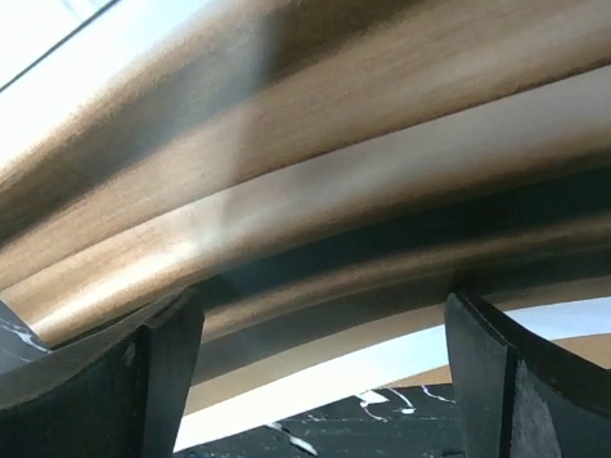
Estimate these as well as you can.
pixel (337, 207) or pixel (497, 48) farther away ... pixel (337, 207)
measured depth of pixel (97, 396) (inches) ... 3.5
camera depth of pixel (428, 67) (inches) ... 3.9
viewer distance to pixel (520, 183) (inches) ... 4.4
